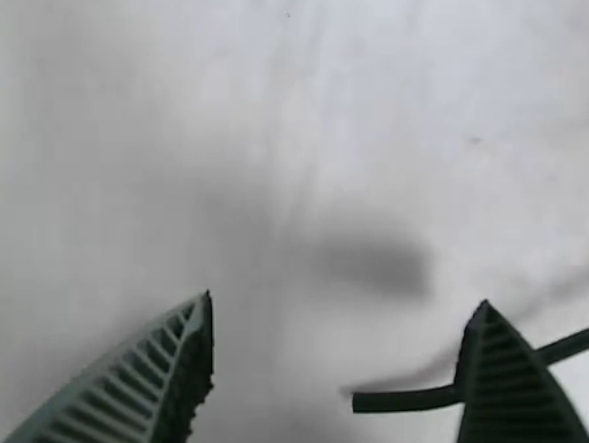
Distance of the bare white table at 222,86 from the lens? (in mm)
Approximately 140mm.
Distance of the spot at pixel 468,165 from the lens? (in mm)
Approximately 134mm.
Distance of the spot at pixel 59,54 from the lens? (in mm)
Approximately 146mm.
